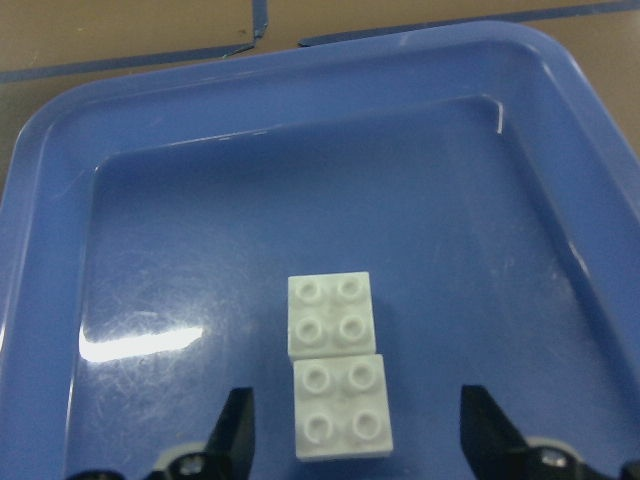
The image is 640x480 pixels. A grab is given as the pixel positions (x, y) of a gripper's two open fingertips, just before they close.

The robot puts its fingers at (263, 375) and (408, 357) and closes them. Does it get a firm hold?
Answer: Yes

